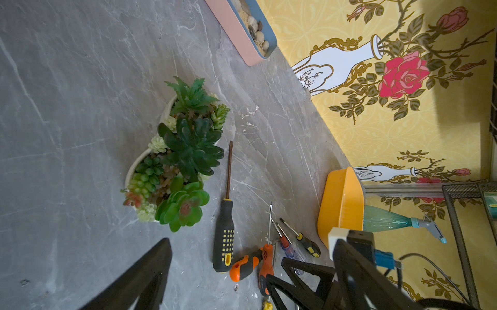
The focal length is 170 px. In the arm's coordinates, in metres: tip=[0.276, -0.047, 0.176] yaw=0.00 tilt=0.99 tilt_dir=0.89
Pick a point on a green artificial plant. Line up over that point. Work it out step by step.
Green artificial plant: pixel (178, 212)
Spot straight below the gripper: (171, 223)
Gap right in the image ≈ 0.005 m
Gap up in the image ≈ 0.010 m
Image right, in the arm's axes = (cos(yaw), sin(yaw)) = (cos(0.00), sin(0.00)) = (1.000, 0.000)
Image up, in the arm's axes = (-sin(yaw), cos(yaw)) = (0.000, 1.000)
Move = gap right · image right + gap up · image up = 0.005 · (1.000, 0.000) + 0.010 · (0.000, 1.000) = (0.005, 0.010) m
Target = tip + move = (0.276, -0.047) + (0.005, 0.010) = (0.281, -0.037) m
Distance to move = √(0.005² + 0.010²) = 0.011 m
Lined up before the move (within 0.02 m)? 0.011 < 0.02, so yes
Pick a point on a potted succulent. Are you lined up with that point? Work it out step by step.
Potted succulent: pixel (168, 173)
Spot straight below the gripper: (171, 223)
Gap right in the image ≈ -0.004 m
Gap up in the image ≈ 0.049 m
Image right, in the arm's axes = (cos(yaw), sin(yaw)) = (cos(0.00), sin(0.00)) = (1.000, 0.000)
Image up, in the arm's axes = (-sin(yaw), cos(yaw)) = (0.000, 1.000)
Move = gap right · image right + gap up · image up = -0.004 · (1.000, 0.000) + 0.049 · (0.000, 1.000) = (-0.004, 0.049) m
Target = tip + move = (0.276, -0.047) + (-0.004, 0.049) = (0.272, 0.002) m
Distance to move = √((-0.004)² + 0.049²) = 0.049 m
Lined up (within 0.02 m)? 0.049 ≥ 0.02, so no
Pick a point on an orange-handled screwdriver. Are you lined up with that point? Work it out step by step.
Orange-handled screwdriver: pixel (266, 250)
Spot straight below the gripper: (171, 223)
Gap right in the image ≈ 0.188 m
Gap up in the image ≈ -0.064 m
Image right, in the arm's axes = (cos(yaw), sin(yaw)) = (cos(0.00), sin(0.00)) = (1.000, 0.000)
Image up, in the arm's axes = (-sin(yaw), cos(yaw)) = (0.000, 1.000)
Move = gap right · image right + gap up · image up = 0.188 · (1.000, 0.000) + (-0.064) · (0.000, 1.000) = (0.188, -0.064) m
Target = tip + move = (0.276, -0.047) + (0.188, -0.064) = (0.464, -0.111) m
Distance to move = √(0.188² + (-0.064)²) = 0.199 m
Lined up (within 0.02 m)? 0.199 ≥ 0.02, so no
